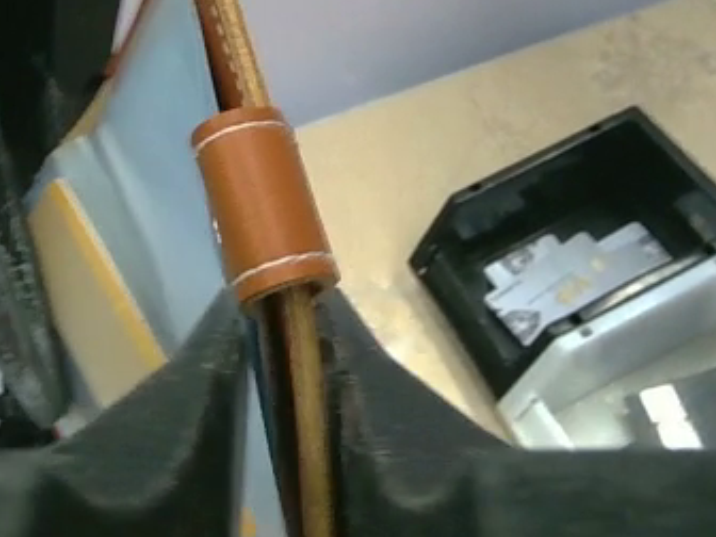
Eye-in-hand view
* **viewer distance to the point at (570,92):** 686 mm
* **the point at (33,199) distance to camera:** 189 mm
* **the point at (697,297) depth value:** 505 mm
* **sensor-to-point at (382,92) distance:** 755 mm
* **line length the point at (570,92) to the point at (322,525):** 623 mm
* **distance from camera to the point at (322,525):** 116 mm
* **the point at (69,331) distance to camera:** 194 mm
